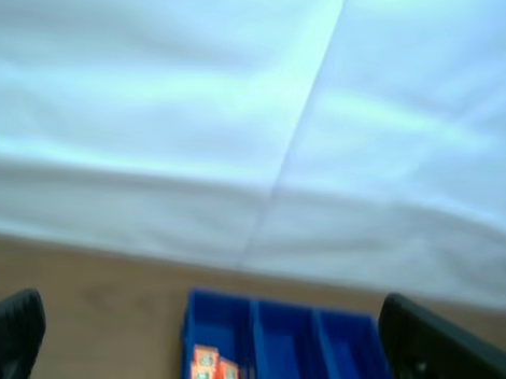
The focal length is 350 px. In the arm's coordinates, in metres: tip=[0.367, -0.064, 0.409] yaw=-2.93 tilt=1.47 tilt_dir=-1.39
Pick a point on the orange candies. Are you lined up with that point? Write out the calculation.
Orange candies: at (212, 362)
Spot straight below the gripper: below the picture
Error right in the picture: about 0.096 m
Error up in the picture: about 0.216 m
Picture right, in the arm's axes = (cos(yaw), sin(yaw)) = (cos(-2.93), sin(-2.93)) = (-0.978, -0.210)
Picture up, in the arm's axes = (-sin(yaw), cos(yaw)) = (0.210, -0.978)
Move = error right * picture right + error up * picture up = 0.096 * (-0.978, -0.210) + 0.216 * (0.210, -0.978) = (-0.049, -0.231) m
New position = tip + move = (0.367, -0.064) + (-0.049, -0.231) = (0.318, -0.295) m
Distance to move = sqrt((-0.049)^2 + (-0.231)^2) = 0.236 m
Lined up (within 0.02 m)? 0.236 >= 0.02, so no
